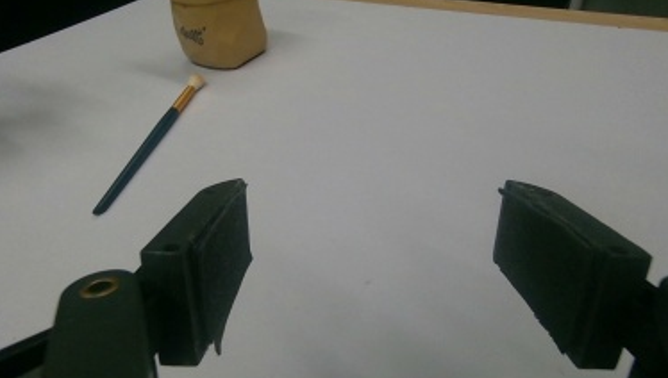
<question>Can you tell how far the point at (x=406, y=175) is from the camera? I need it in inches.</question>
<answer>approximately 8.7 in</answer>
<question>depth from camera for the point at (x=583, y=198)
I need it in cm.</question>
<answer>approximately 19.2 cm</answer>
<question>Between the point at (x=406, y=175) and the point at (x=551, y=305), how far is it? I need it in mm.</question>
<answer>approximately 150 mm</answer>
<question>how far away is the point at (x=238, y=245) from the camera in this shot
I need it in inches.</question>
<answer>approximately 3.8 in</answer>
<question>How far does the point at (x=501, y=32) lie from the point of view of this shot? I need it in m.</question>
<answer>approximately 0.347 m</answer>
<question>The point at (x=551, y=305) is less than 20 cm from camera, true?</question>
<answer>yes</answer>
